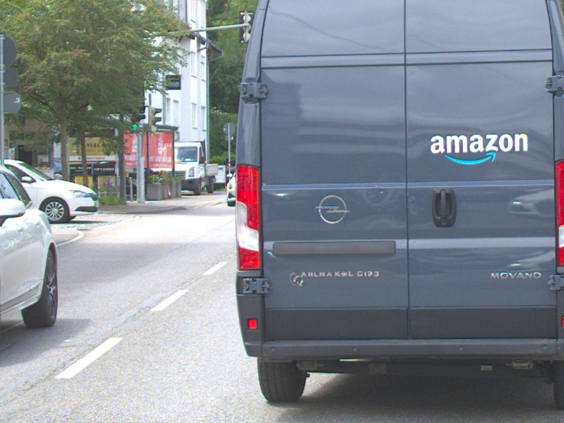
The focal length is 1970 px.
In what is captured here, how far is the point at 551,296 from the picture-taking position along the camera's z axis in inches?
425

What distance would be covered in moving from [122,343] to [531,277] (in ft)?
20.5

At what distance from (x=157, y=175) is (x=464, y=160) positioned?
57.3m

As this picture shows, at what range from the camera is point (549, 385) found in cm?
1161

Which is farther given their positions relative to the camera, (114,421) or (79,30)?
(79,30)

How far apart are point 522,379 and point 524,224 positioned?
1.28 meters

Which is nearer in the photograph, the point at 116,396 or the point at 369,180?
the point at 369,180

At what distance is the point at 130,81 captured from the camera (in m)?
57.5

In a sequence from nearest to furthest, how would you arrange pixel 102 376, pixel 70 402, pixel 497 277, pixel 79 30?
1. pixel 497 277
2. pixel 70 402
3. pixel 102 376
4. pixel 79 30

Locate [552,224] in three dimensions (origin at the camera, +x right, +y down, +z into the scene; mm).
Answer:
(1482, 70, 10759)

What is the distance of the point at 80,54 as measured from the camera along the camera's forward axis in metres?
52.8

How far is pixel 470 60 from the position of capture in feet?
35.7

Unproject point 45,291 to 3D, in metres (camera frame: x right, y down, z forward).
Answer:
(-2.00, 0.67, 16.76)

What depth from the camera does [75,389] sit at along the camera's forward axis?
1304cm

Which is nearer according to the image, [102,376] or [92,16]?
[102,376]

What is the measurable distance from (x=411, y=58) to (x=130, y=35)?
43.9m

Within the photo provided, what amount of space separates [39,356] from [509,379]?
492cm

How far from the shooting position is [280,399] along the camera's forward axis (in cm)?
1169

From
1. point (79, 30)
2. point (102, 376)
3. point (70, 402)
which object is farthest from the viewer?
point (79, 30)

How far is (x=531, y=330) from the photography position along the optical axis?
1080cm

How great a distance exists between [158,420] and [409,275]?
1767mm

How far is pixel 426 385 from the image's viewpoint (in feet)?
38.7

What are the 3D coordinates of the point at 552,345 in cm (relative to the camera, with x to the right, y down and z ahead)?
(149, 74, 1083)
